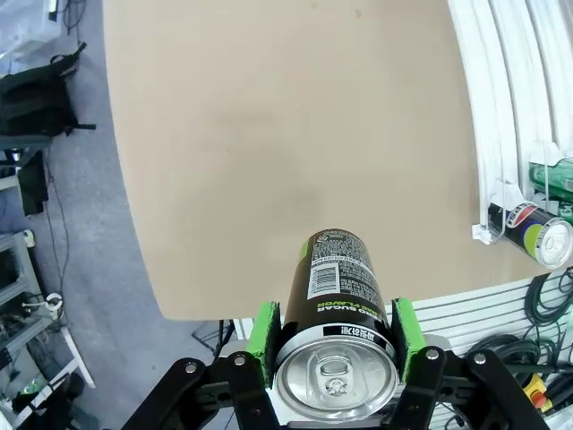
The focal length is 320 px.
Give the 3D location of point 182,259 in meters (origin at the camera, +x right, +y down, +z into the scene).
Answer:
(-0.156, 0.062, 0.472)

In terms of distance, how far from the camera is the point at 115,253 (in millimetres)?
1501

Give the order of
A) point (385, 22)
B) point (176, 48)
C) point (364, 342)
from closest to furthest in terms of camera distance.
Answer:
1. point (364, 342)
2. point (385, 22)
3. point (176, 48)

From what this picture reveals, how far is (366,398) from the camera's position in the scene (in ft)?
0.366

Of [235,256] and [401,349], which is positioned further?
[235,256]

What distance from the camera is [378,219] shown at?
0.421m

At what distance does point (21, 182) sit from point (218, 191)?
1751mm

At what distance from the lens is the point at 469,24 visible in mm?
328

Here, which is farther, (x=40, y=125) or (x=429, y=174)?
(x=40, y=125)

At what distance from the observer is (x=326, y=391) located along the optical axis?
0.113 meters

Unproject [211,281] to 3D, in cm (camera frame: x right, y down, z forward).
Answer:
(-11.1, 9.5, 47.6)

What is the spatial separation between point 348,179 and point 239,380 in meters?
0.346

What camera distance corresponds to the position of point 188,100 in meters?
0.408

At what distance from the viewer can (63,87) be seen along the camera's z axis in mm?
1227

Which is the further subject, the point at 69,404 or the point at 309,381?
the point at 69,404

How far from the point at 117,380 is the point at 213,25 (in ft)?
7.156

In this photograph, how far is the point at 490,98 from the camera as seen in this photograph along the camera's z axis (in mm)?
351

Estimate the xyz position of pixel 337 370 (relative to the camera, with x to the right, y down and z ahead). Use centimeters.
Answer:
(1.9, 5.7, 11.2)

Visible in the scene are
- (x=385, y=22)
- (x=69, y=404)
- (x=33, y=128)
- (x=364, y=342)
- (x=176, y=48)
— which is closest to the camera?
(x=364, y=342)

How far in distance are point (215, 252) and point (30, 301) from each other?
1.830m

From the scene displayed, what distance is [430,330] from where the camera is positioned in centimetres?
61.1

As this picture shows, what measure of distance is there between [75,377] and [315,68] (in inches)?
99.97

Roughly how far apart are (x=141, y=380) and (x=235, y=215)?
6.071 feet
